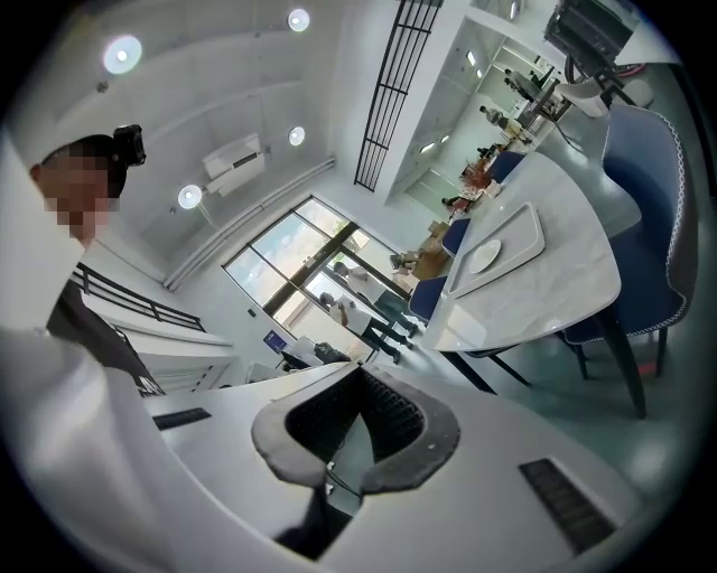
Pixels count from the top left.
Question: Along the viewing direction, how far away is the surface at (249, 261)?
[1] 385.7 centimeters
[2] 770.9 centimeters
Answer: 1

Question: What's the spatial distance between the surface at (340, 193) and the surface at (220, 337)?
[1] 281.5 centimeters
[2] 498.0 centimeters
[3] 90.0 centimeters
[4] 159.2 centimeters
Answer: 2

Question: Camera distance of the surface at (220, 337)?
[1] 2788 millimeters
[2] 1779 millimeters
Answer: 1

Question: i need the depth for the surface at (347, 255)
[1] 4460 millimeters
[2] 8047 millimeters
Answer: 1

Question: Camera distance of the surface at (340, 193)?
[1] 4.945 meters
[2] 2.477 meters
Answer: 1

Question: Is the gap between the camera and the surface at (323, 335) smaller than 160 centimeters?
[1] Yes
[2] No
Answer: 2

